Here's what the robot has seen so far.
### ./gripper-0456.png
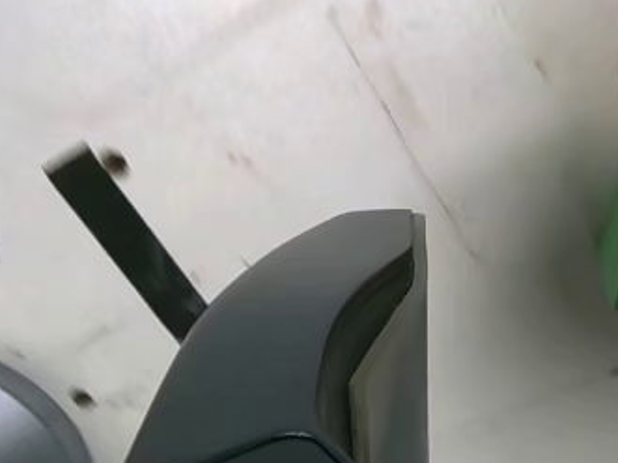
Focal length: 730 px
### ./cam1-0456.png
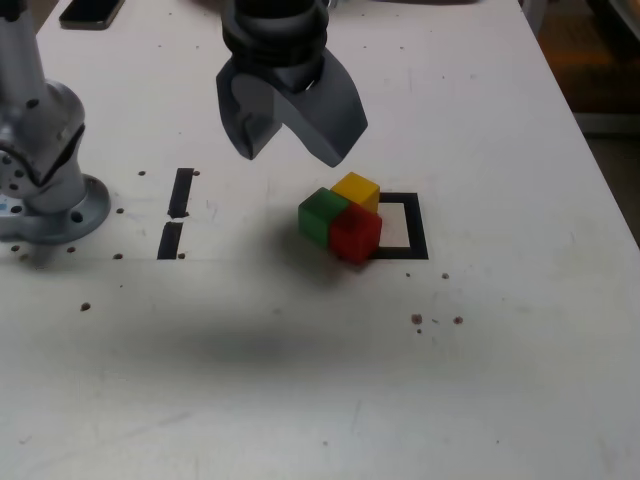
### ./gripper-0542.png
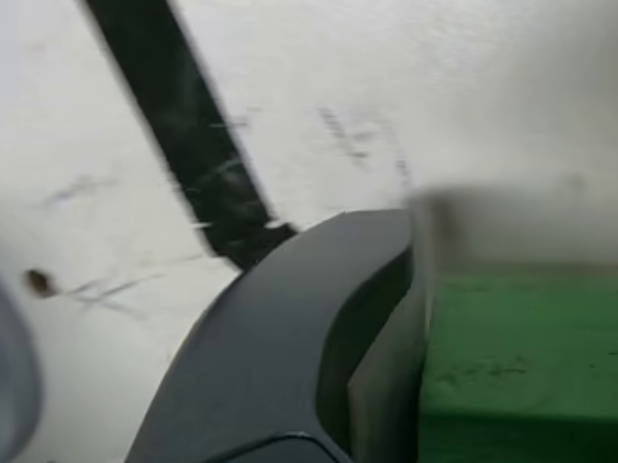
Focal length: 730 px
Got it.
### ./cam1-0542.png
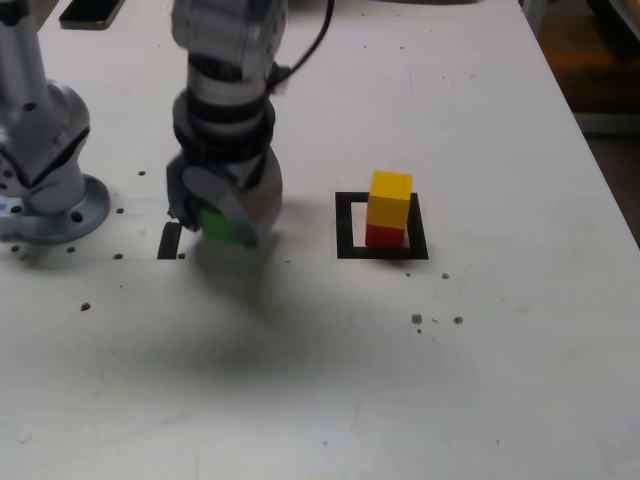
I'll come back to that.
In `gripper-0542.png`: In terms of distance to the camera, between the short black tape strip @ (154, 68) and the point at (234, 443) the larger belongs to the short black tape strip @ (154, 68).
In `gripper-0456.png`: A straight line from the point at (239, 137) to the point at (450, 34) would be 7.3 centimeters long.
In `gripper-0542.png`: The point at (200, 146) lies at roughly 16.7 centimeters from the camera.
